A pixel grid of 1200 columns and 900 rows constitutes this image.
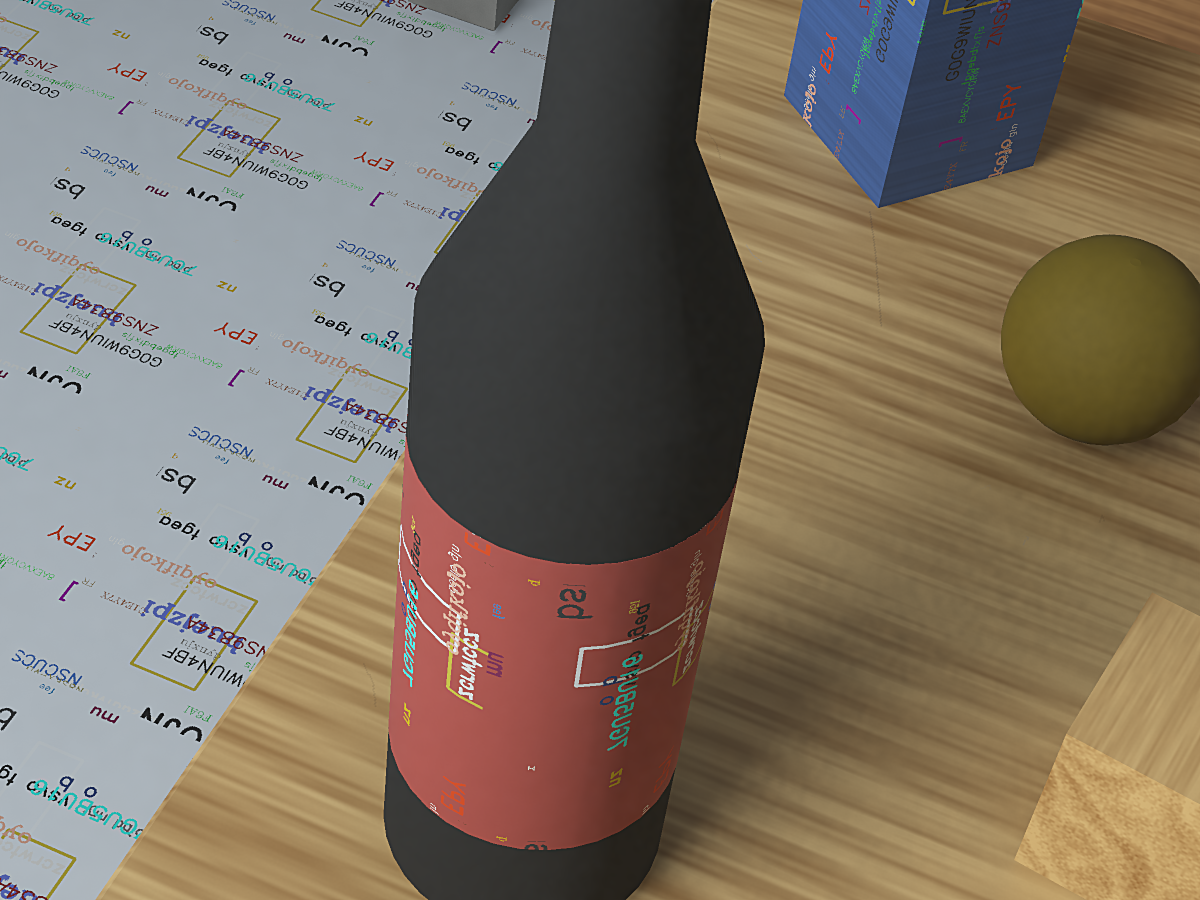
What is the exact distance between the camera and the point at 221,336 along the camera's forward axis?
1.643m

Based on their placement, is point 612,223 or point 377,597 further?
point 377,597

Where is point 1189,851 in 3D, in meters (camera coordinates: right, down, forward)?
(0.152, 0.103, 0.603)

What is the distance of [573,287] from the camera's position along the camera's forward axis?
46.4cm

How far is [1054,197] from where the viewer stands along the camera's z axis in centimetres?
84.2

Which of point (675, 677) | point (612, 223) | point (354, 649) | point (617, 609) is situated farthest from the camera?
point (354, 649)

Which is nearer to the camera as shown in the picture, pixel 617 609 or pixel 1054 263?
pixel 617 609

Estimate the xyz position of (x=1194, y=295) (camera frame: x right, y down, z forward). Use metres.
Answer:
(0.183, -0.048, 0.722)

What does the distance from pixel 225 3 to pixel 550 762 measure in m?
1.447

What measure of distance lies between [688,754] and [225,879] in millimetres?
133

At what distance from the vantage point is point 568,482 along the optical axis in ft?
1.589

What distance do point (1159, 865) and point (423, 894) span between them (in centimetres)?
19.3

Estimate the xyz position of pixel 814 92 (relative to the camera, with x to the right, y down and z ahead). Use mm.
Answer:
(77, -129, 845)

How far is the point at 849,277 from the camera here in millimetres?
801

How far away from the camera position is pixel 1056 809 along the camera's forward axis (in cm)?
62.2

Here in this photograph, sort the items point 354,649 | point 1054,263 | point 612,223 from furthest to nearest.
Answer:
point 1054,263
point 354,649
point 612,223

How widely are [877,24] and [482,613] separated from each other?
1.141ft

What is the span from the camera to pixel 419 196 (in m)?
1.766

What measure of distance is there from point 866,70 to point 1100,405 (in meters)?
0.160

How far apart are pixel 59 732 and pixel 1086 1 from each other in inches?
28.87

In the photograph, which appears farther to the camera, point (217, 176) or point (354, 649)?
point (217, 176)

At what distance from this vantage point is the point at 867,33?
802 mm

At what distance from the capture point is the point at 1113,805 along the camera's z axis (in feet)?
1.996
